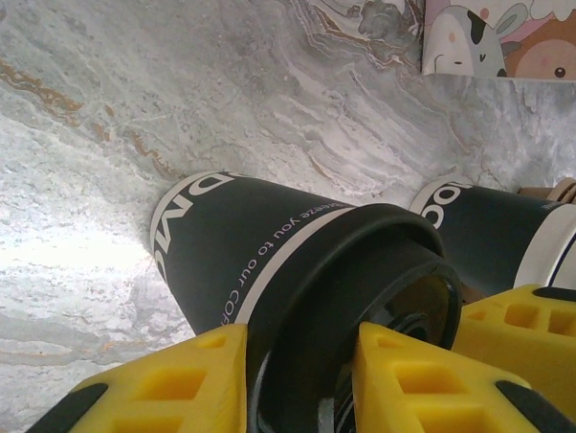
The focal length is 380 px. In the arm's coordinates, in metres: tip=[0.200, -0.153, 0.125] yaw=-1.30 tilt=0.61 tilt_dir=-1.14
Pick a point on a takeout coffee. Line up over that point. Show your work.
Takeout coffee: pixel (240, 250)
Where the gripper would land: (297, 345)
Error right in the picture ≈ 0.002 m
Error up in the picture ≈ 0.013 m
Picture right, in the arm's axes = (cos(yaw), sin(yaw)) = (cos(-1.30), sin(-1.30)) = (0.267, -0.964)
Picture up, in the arm's axes = (-sin(yaw), cos(yaw)) = (0.964, 0.267)
Move = error right * picture right + error up * picture up = 0.002 * (0.267, -0.964) + 0.013 * (0.964, 0.267) = (0.013, 0.002) m
Target = tip + move = (0.200, -0.153) + (0.013, 0.002) = (0.213, -0.151) m
Distance to move = sqrt(0.013^2 + 0.002^2) = 0.013 m
Lined up before the move (within 0.02 m)? 0.013 < 0.02, so yes
